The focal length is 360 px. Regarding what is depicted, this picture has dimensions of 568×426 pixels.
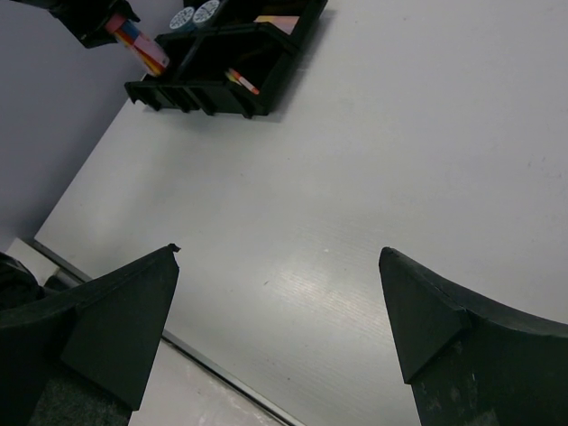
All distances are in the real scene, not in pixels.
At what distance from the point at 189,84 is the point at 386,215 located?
1.215ft

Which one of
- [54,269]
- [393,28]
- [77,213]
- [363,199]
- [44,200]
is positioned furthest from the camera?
[44,200]

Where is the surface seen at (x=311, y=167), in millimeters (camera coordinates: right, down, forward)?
(37, -62, 479)

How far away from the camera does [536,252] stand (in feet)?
1.043

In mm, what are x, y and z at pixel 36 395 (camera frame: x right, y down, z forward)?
(-49, 36, 70)

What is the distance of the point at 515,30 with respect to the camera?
43.1 cm

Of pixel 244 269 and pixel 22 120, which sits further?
pixel 22 120

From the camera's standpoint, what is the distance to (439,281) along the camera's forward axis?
10.3cm

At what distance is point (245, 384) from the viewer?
1.271 feet

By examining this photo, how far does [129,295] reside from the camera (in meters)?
0.108

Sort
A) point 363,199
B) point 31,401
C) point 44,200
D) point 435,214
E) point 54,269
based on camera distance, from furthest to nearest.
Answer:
point 44,200
point 54,269
point 363,199
point 435,214
point 31,401

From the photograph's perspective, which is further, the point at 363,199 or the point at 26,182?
the point at 26,182

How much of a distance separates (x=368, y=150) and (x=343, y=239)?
0.124 meters

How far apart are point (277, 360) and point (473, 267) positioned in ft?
0.733

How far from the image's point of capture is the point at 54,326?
7.5cm

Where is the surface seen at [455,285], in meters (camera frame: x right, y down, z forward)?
(0.048, 0.020, 0.098)

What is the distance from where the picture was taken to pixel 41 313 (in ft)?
0.263

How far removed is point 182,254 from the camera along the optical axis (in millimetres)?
515

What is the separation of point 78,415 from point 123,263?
519mm

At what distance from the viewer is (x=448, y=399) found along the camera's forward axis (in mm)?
84

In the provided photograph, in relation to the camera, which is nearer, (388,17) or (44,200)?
(388,17)

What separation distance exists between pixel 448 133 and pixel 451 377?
386 mm

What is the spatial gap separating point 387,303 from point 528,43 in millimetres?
445
